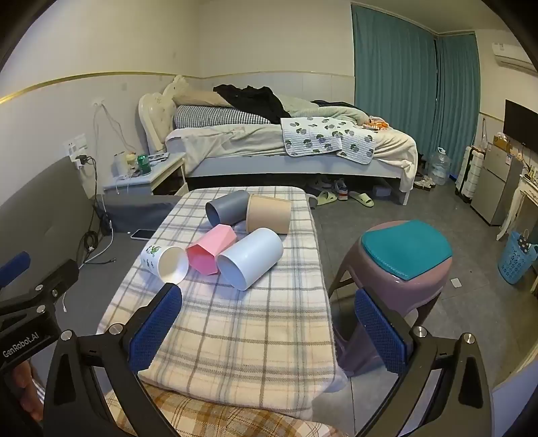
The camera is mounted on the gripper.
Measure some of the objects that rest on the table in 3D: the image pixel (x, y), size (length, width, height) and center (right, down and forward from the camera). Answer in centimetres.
- white cup: [241, 264]; [10.4, 6.0, 6.7]; [-2.5, 7.2, 34.0] cm

